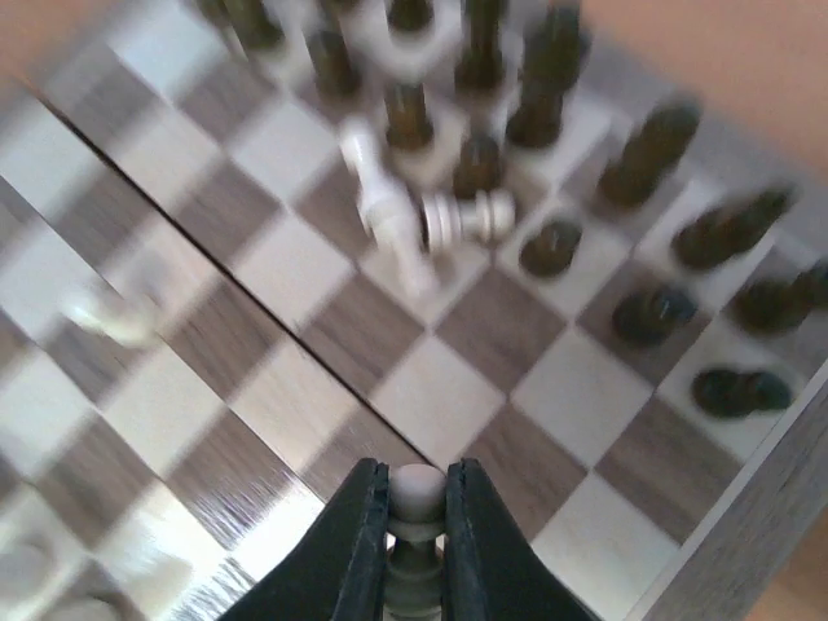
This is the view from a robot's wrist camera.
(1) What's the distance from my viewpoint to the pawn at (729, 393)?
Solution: About 13.1 centimetres from the camera.
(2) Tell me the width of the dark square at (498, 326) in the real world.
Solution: roughly 2.8 centimetres
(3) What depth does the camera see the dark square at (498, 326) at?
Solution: Estimated at 15.2 centimetres.
